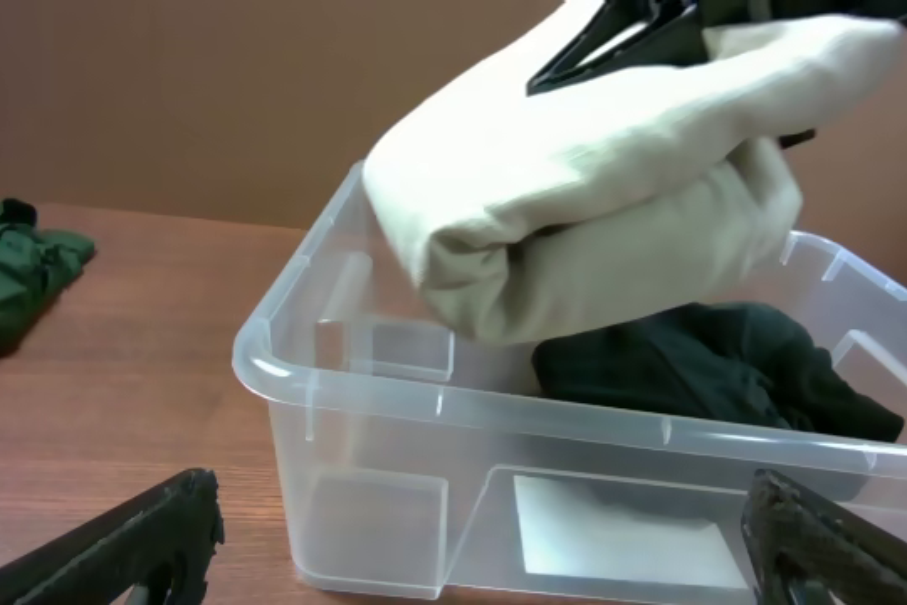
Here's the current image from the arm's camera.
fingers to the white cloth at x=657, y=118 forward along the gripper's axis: 0.090 meters.
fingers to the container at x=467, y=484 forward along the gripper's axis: 0.092 meters.
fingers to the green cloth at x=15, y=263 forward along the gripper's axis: 0.281 meters.
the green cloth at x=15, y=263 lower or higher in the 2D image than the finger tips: Higher.
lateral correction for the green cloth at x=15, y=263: Left.
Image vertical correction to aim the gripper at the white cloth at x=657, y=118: Up.
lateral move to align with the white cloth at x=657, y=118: 0.049 meters right.
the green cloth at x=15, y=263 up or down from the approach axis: Down.
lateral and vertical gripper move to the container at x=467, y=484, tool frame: 0.007 meters left; 0.088 meters down.
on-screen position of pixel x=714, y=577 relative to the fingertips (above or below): Below.
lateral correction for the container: 0.007 meters left.
